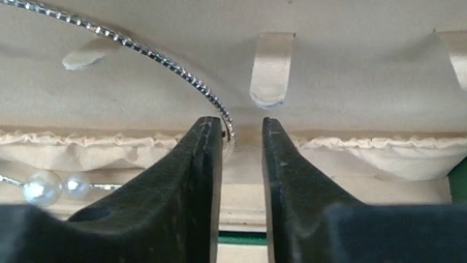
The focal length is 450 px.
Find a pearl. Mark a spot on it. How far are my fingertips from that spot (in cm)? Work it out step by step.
Where the fingertips would meet: at (240, 128), depth ≈ 14.9 cm
Pearl: at (42, 187), depth ≈ 18.5 cm
Forward = object depth - fingertip depth = 18.5 - 14.9 = 3.6 cm
Right of the fingertips ≈ -8.4 cm
Down from the fingertips ≈ 3.0 cm
Distance = √(forward² + right² + down²) = √(3.6² + (-8.4)² + 3.0²) = 9.6 cm
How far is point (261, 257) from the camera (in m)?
0.21
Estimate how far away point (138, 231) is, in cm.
5.6
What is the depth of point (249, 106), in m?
0.14
